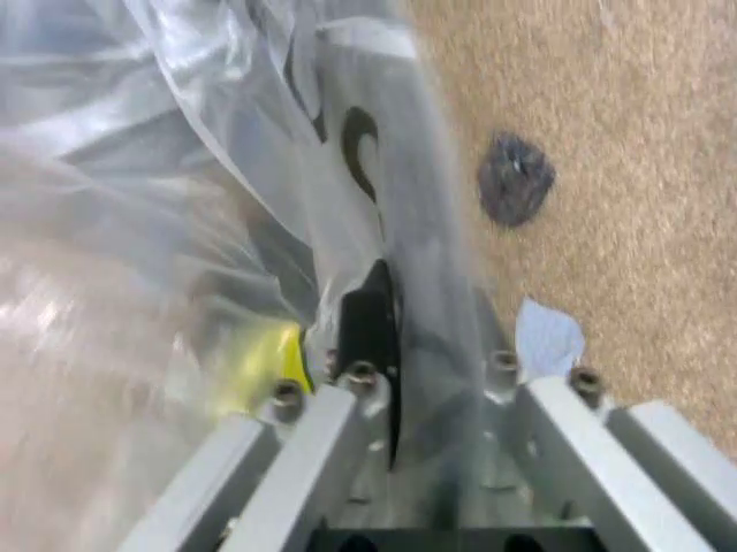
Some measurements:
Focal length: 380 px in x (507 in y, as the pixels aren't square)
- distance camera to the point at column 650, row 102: 31.1 cm
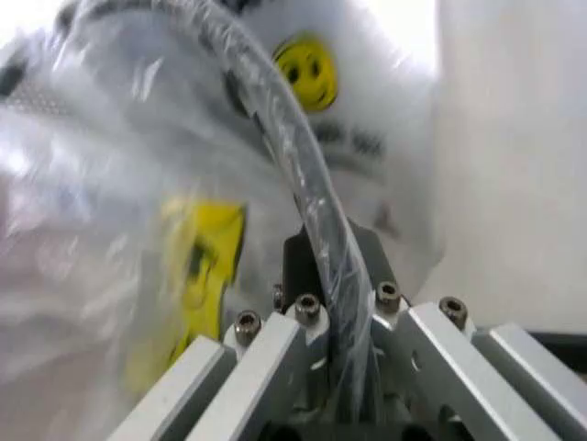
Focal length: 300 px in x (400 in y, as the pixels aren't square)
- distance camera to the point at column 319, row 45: 30.7 cm
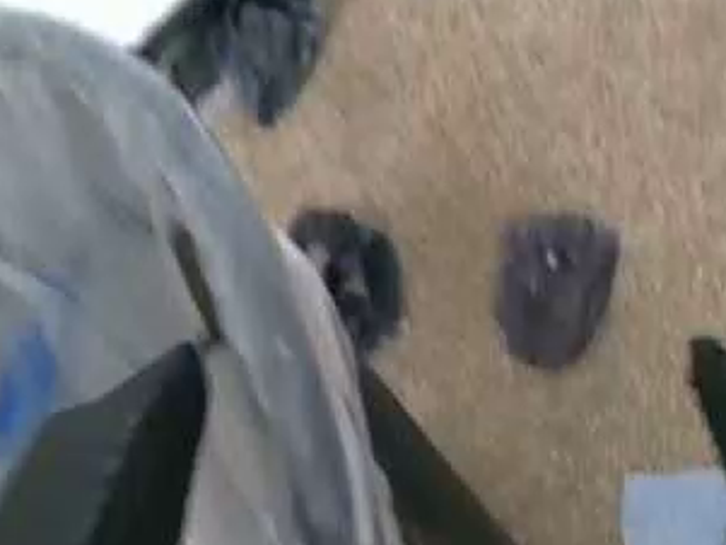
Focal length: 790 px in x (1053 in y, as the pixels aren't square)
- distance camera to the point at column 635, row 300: 36.1 cm
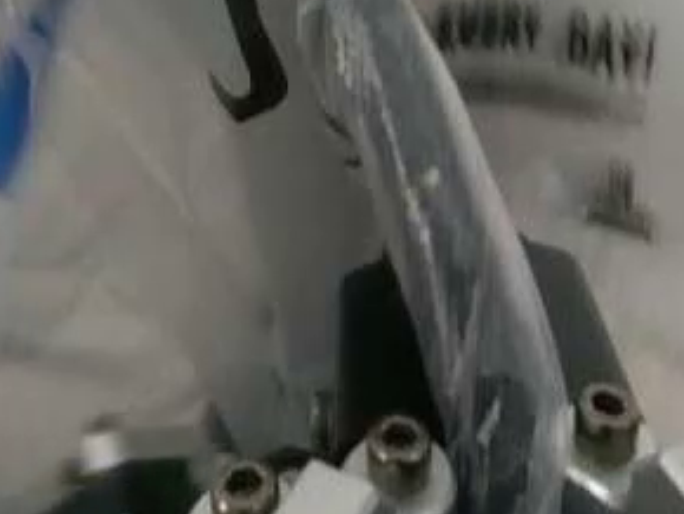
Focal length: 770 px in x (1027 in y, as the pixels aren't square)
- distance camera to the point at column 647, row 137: 37.3 cm
